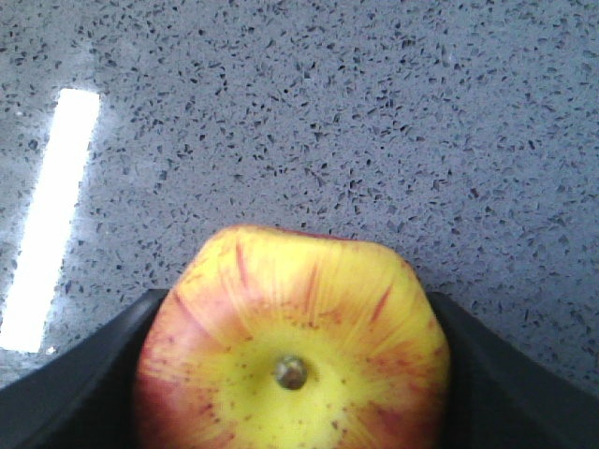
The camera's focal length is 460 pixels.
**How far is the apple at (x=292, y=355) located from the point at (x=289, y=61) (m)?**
Best guess: 0.104 m.

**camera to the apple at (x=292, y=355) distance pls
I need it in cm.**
Its depth is about 9.4 cm.

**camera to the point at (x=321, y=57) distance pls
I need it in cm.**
I'd estimate 15.9 cm.

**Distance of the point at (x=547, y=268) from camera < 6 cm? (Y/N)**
N.

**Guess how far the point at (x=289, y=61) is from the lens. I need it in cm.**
Somewhere near 16.0 cm.

